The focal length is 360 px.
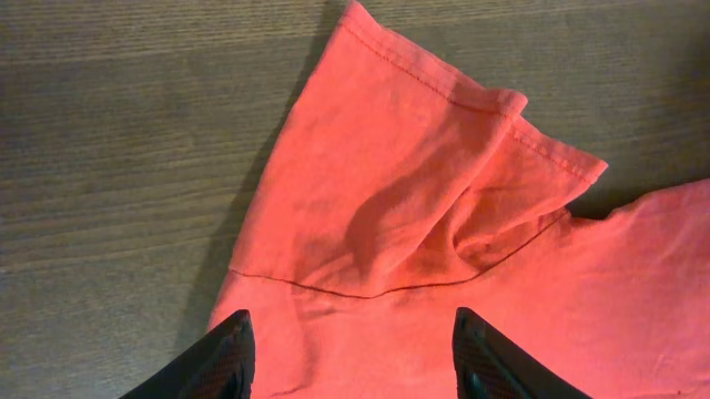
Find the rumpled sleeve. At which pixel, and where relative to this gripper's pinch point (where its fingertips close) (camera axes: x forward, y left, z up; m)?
(411, 166), offset (0.124, -0.034, 0.054)

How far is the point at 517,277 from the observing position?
0.229 m

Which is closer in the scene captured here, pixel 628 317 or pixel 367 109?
pixel 367 109

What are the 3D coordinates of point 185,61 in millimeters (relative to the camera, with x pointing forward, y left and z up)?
(198, 94, 77)

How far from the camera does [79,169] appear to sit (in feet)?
0.611

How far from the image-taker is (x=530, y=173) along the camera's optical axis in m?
0.234

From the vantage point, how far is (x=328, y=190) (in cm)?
20.9

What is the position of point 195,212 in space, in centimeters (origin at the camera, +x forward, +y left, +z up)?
(19.6, 8.7, -0.6)

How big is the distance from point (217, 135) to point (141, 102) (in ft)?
0.142

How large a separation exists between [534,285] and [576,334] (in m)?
0.045

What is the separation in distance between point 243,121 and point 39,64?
106 mm

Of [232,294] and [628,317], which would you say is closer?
[232,294]

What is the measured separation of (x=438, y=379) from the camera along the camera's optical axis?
0.216m

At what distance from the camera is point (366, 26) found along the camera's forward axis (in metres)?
0.217

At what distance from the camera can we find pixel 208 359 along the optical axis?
0.068 meters

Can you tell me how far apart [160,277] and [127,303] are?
21mm

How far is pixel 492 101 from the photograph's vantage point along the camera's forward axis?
0.230 m
